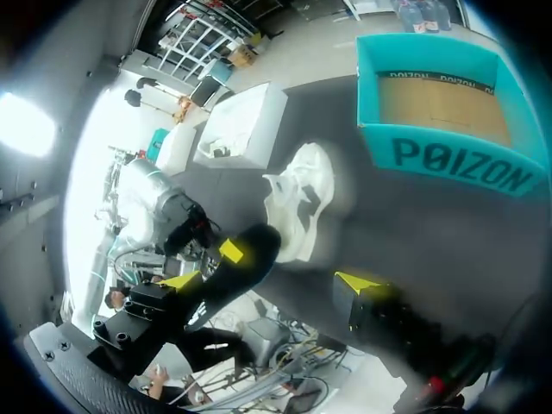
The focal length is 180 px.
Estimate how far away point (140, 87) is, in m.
2.835
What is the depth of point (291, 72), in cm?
177.9
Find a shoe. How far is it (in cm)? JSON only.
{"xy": [304, 190], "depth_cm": 37.3}
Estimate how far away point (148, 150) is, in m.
1.510
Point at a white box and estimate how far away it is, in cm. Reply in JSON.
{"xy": [242, 125], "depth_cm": 67.2}
